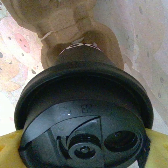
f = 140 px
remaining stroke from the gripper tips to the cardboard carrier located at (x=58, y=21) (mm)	99
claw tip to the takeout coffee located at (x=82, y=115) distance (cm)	3.7
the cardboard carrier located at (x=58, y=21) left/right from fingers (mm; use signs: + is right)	-27
